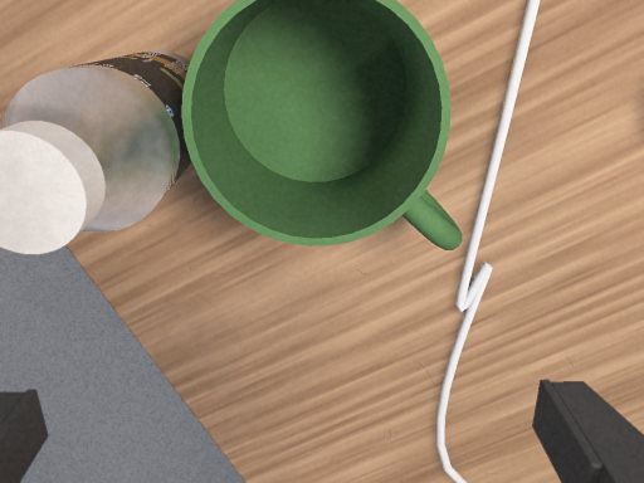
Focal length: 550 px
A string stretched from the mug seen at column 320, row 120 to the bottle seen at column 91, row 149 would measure 5.0 inches.
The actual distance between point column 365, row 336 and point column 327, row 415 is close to 2.2 inches.
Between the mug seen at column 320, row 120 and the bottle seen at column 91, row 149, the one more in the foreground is the bottle.
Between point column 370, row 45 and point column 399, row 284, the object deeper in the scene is point column 399, row 284.
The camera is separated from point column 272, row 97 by 9.7 inches.
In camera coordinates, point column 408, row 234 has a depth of 10.9 inches.
